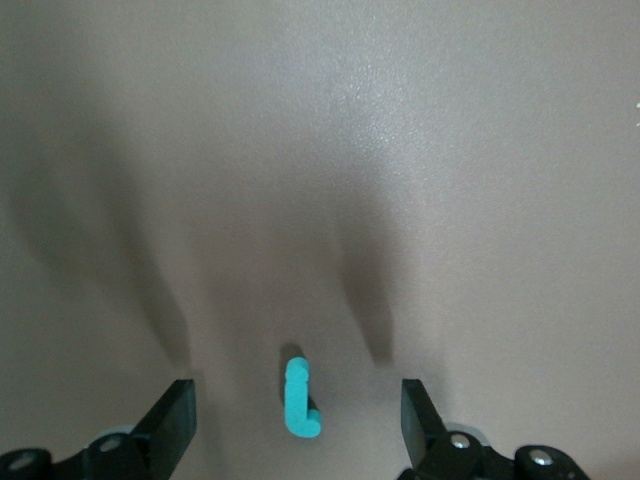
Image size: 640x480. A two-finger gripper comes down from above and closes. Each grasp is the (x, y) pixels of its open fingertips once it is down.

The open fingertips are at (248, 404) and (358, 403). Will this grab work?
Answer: Yes

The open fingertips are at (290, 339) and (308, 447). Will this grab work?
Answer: Yes

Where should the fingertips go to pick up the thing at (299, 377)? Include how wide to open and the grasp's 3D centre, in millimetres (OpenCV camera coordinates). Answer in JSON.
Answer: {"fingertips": [[260, 401], [340, 388]], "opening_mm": 35, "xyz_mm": [-10, 64, 164]}

